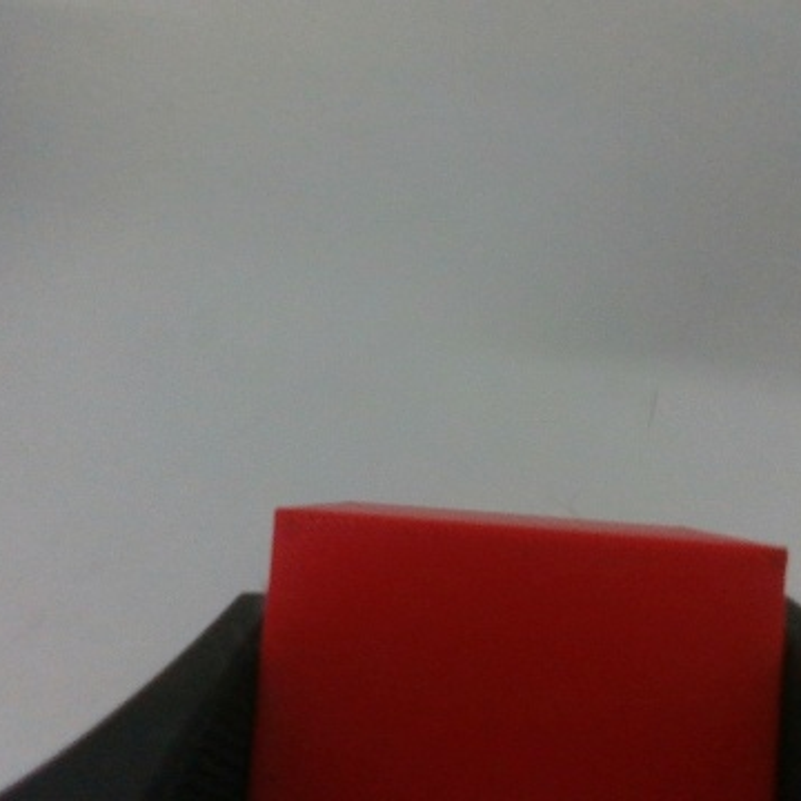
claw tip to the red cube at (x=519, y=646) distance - 2 centimetres
